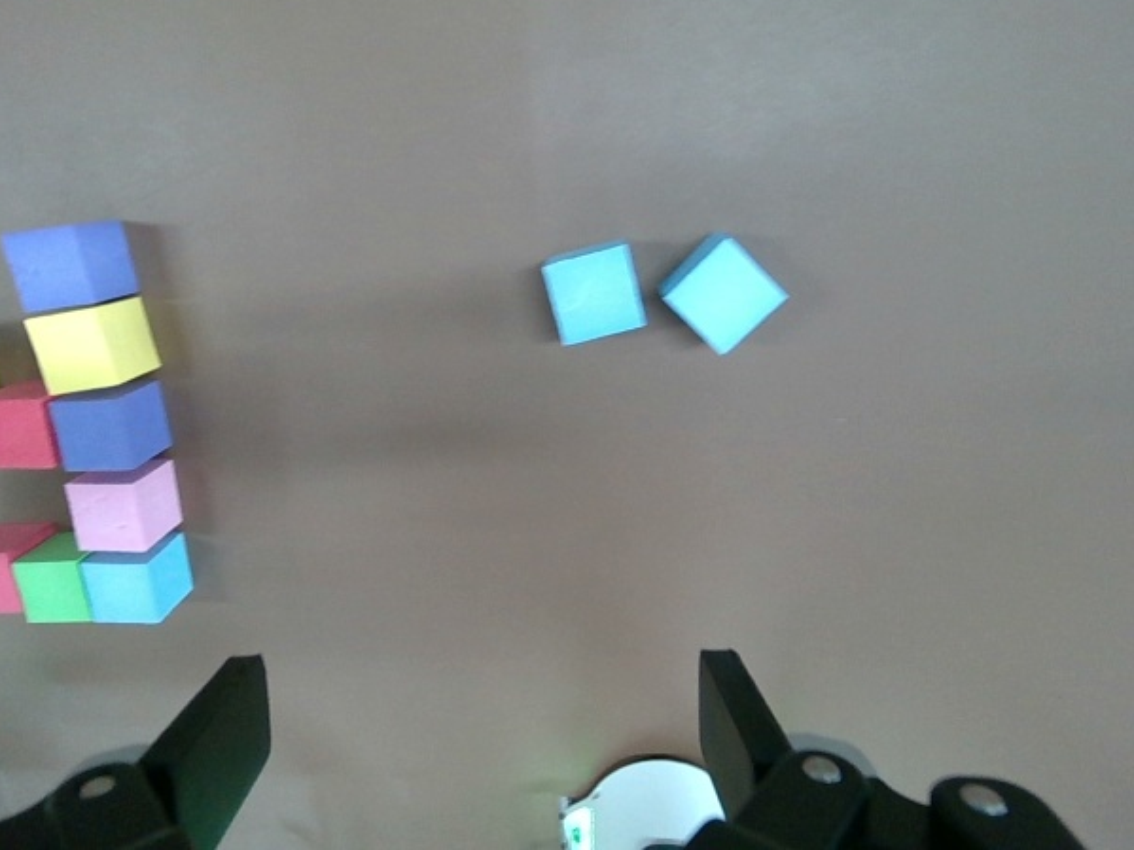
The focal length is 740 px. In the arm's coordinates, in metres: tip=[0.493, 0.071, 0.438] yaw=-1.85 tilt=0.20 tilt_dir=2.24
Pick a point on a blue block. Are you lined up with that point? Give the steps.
Blue block: at (720, 290)
Where the gripper would land: (574, 335)
Error right in the picture ~ 0.103 m
Error up in the picture ~ 0.033 m
Picture right, in the arm's axes = (cos(yaw), sin(yaw)) = (cos(-1.85), sin(-1.85)) = (-0.276, -0.961)
Picture up, in the arm's axes = (-sin(yaw), cos(yaw)) = (0.961, -0.276)
Move = error right * picture right + error up * picture up = 0.103 * (-0.276, -0.961) + 0.033 * (0.961, -0.276) = (0.003, -0.108) m
Target = tip + move = (0.493, 0.071) + (0.003, -0.108) = (0.496, -0.037) m
Length of the move = sqrt(0.003**2 + (-0.108)**2) = 0.108 m
Lined up (within 0.02 m)? 0.108 >= 0.02, so no
